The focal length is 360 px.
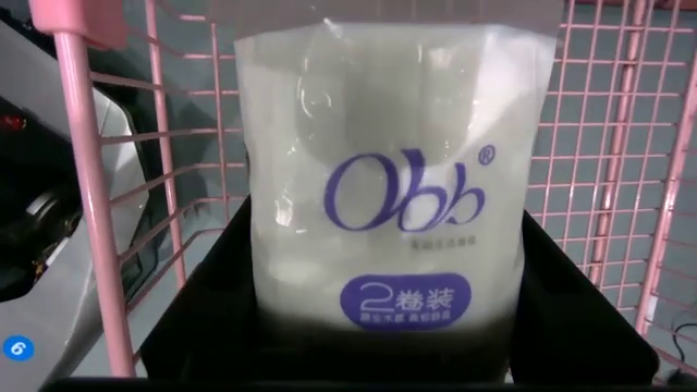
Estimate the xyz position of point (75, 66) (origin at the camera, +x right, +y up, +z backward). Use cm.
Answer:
(-8.3, 3.9, -11.2)

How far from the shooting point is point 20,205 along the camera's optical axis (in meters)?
0.609

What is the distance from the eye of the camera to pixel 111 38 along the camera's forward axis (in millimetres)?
127

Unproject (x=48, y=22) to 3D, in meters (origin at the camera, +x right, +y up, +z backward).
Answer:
(-0.085, 0.050, -0.106)

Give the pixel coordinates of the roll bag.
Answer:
[392, 185]

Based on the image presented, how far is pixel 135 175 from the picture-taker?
1.959 feet

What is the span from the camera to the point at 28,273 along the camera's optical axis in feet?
2.305

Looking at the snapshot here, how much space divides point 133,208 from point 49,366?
0.331m

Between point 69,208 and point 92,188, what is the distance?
682 mm

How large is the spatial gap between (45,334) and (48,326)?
1.9 cm

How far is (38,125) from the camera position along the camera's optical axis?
0.556m

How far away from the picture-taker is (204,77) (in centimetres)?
74.8

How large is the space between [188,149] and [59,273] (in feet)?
1.109

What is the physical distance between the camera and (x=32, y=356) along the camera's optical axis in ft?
2.092

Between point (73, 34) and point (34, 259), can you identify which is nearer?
point (73, 34)

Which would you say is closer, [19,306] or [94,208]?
[94,208]

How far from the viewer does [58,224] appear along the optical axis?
2.236 ft
